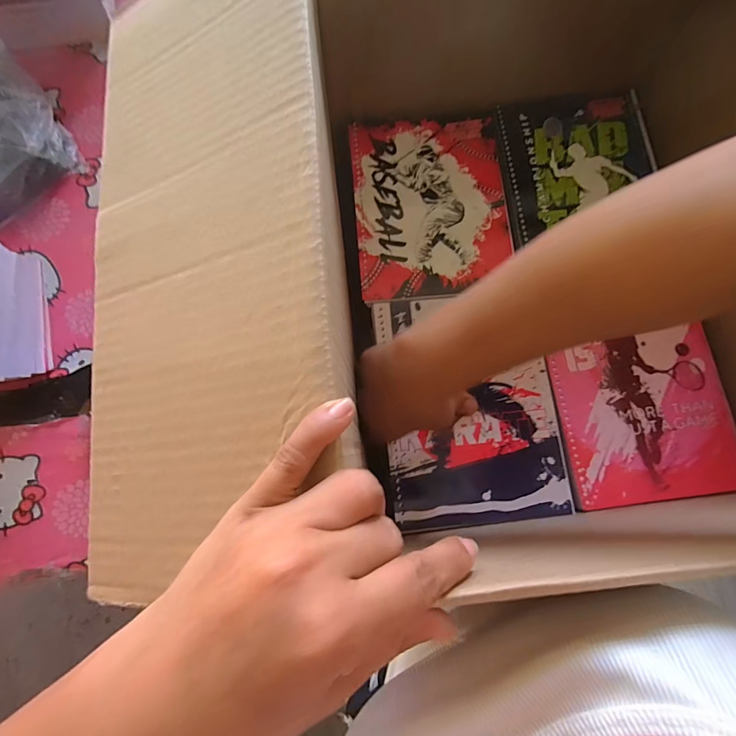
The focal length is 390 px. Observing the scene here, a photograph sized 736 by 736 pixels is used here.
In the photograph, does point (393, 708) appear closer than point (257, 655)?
No

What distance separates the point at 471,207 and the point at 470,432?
0.219 meters

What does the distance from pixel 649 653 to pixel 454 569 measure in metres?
0.081

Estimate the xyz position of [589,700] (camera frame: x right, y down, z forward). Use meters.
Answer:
(0.088, 0.132, 0.154)

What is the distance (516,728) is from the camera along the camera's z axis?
16.4 centimetres

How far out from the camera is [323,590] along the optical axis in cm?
12.3

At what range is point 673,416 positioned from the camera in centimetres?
34.0

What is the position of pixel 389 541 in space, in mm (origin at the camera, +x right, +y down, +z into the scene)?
(8, 66, 149)

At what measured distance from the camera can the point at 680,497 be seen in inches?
12.57

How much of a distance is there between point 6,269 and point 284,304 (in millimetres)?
433

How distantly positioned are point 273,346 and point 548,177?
356 millimetres

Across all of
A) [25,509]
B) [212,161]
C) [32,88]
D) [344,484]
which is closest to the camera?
[344,484]

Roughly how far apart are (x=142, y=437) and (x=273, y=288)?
0.367ft

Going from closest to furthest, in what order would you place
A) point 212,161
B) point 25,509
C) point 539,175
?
point 212,161 → point 539,175 → point 25,509

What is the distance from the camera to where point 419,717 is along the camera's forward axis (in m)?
0.182

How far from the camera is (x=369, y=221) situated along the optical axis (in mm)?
377

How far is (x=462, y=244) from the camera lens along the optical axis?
37.5 cm

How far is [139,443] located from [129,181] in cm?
16.7

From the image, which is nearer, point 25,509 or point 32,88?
point 25,509

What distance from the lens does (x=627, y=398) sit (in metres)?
0.342

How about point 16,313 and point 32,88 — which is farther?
point 32,88

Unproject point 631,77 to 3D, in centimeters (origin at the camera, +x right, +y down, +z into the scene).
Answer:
(27.8, -30.7, 41.1)

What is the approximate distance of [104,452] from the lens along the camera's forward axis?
22.5 centimetres
